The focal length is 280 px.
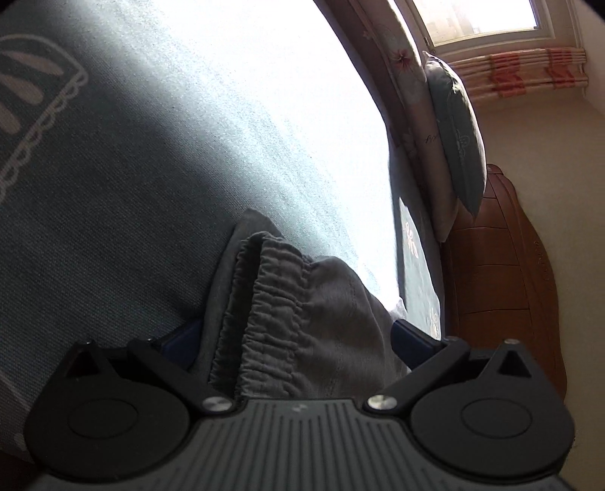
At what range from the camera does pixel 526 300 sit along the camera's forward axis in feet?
3.391

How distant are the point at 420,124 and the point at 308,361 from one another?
3.290ft

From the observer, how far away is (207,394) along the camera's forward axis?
65 millimetres

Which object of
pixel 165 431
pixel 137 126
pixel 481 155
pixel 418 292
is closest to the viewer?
pixel 165 431

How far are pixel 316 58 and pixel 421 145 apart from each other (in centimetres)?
76.0

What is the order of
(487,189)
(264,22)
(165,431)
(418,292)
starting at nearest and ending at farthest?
(165,431) → (264,22) → (418,292) → (487,189)

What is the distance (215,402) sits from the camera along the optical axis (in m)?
0.062

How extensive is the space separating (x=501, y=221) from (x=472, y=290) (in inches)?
20.32

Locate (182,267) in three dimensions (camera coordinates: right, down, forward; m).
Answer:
(-0.054, 0.005, 0.122)

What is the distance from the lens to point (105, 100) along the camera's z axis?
0.090m

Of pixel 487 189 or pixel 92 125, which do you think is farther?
pixel 487 189

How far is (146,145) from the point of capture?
0.110 meters

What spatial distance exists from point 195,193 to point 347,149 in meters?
0.273

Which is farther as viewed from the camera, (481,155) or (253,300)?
(481,155)

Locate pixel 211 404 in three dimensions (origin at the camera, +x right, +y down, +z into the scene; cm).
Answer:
(-2.2, 3.7, 6.1)

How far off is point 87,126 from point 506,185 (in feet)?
6.731

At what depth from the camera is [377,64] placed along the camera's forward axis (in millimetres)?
733

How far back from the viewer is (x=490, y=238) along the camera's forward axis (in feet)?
4.224

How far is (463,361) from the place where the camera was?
0.079 m

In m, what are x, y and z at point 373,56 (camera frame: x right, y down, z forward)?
(0.236, -0.636, 0.716)

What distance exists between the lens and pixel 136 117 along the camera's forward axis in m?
0.105

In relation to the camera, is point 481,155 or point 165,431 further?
point 481,155

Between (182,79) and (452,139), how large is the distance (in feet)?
3.422
